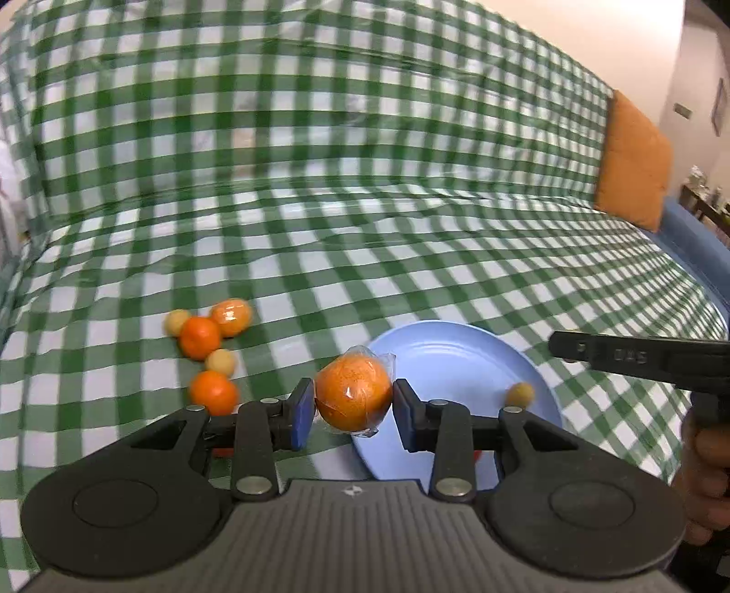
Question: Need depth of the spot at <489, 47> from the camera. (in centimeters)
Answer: 51.2 cm

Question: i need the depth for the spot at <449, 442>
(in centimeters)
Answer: 7.7 cm

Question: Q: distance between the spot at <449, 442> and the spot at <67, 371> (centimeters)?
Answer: 31.8 cm

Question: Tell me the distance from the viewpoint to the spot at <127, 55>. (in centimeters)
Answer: 29.3 cm

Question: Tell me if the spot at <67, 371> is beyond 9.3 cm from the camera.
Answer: yes

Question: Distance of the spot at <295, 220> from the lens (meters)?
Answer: 0.457 m

